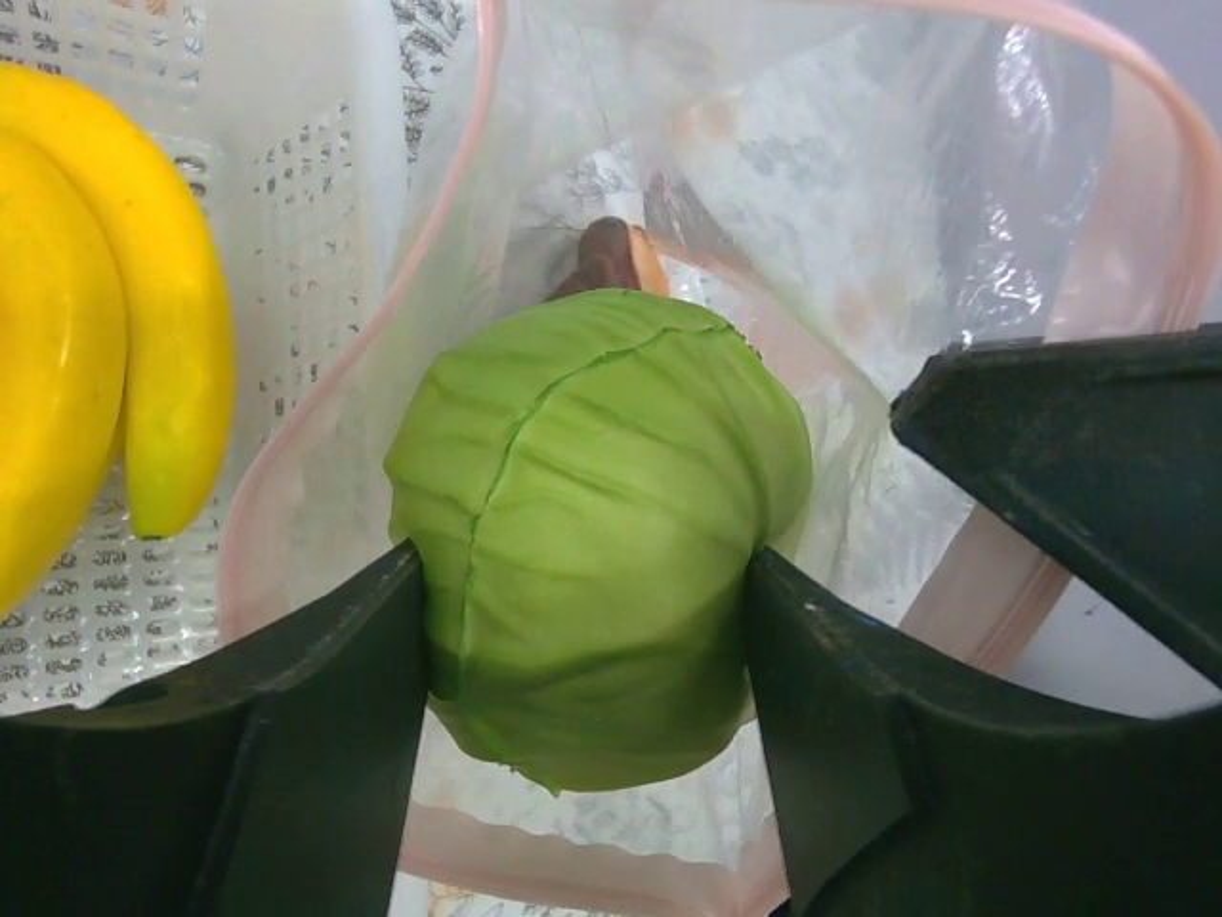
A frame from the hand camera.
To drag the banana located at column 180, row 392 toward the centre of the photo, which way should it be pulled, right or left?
right
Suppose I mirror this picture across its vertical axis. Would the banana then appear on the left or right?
right
